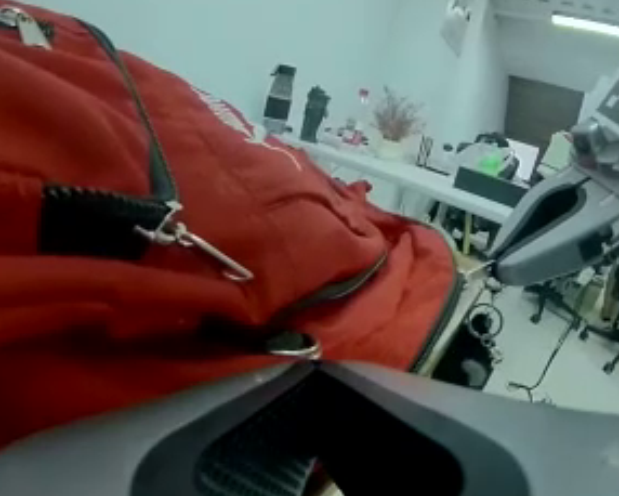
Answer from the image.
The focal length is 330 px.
The depth of the point at (x=503, y=50) is 3535 millimeters.
The 3D distance between the point at (x=204, y=48) and the point at (x=503, y=50) comes to 4416 millimeters.
distance from the point at (x=245, y=57) to the point at (x=104, y=31) is roughly 495 millimeters
Looking through the camera, the point at (x=104, y=31) is about 656 millimeters away.
Between the point at (x=338, y=152) and the point at (x=557, y=317), the one that lies farther from the camera is the point at (x=557, y=317).
The range from the camera to the point at (x=204, y=48) is 895 millimeters.
For the point at (x=245, y=57) versus the point at (x=407, y=5), the deeper object is the point at (x=407, y=5).
The distance of the point at (x=338, y=152) from the point at (x=557, y=317) is about 2440 millimeters.
